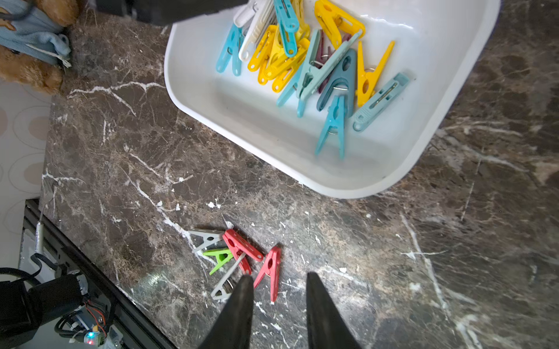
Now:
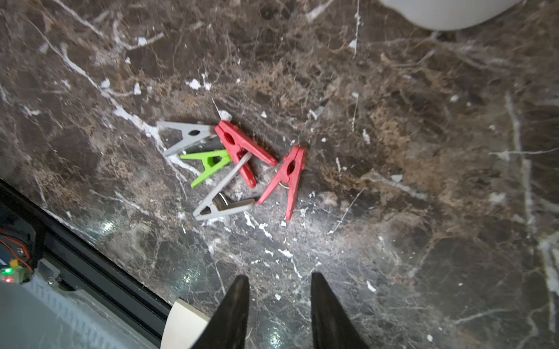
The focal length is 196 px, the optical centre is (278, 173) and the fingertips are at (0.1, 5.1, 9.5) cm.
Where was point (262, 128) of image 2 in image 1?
[253, 233]
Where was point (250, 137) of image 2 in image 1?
[245, 239]
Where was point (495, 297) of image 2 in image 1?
out of view
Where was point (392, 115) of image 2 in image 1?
[332, 226]
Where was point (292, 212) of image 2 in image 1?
[277, 294]
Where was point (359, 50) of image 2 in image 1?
[304, 185]
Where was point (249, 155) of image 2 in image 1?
[244, 253]
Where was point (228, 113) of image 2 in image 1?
[231, 223]
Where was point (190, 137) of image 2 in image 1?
[208, 241]
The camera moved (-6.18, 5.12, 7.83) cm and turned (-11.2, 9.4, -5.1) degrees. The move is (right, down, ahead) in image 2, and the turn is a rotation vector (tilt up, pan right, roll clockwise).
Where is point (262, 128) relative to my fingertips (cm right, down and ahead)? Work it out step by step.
In image 1: (253, 233)
Lens distortion: small, but non-square pixels can throw off triangulation
Depth: about 16.1 cm
Right of the camera: about -1.3 cm
Down from the camera: about -3.4 cm
Offset = (right, down, depth) - fingertips = (-1.3, -3.4, 16.1) - (0.1, 5.1, 9.5) = (-1.4, -8.5, 6.6) cm
Between the fingers? no
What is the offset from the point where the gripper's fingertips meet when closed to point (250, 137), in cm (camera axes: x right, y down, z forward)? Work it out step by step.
In image 1: (245, 239)
Lens distortion: small, but non-square pixels can throw off triangulation
Depth: about 16.5 cm
Right of the camera: about -2.4 cm
Down from the camera: about -2.8 cm
Offset = (right, down, depth) - fingertips = (-2.4, -2.8, 16.5) - (0.1, 5.1, 9.5) = (-2.5, -7.9, 7.0) cm
Between the fingers? no
